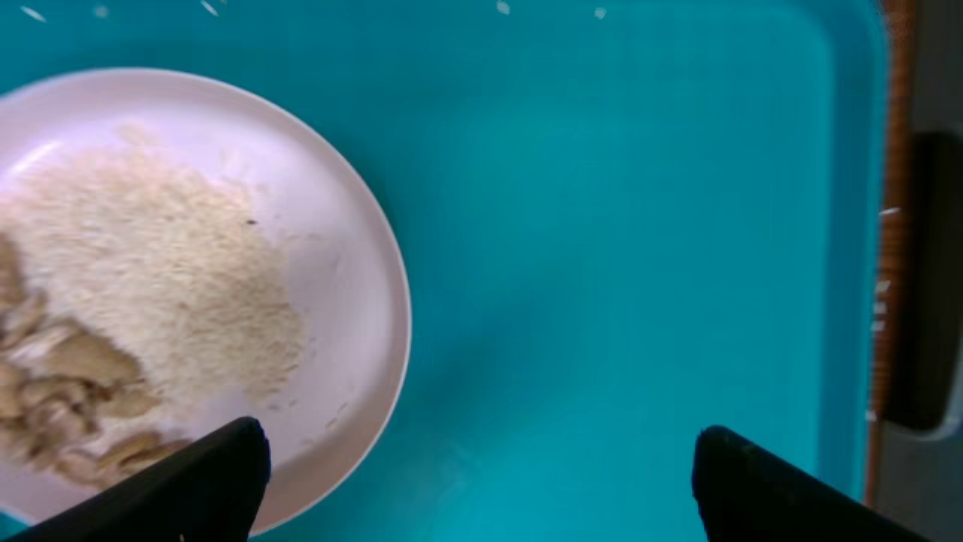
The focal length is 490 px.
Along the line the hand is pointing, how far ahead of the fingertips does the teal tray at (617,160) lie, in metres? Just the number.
0.154
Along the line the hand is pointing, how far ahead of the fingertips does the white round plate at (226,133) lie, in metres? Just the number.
0.126
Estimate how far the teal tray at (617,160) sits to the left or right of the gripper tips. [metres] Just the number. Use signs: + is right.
+0.062
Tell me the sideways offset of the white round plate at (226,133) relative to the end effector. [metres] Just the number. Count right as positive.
-0.101
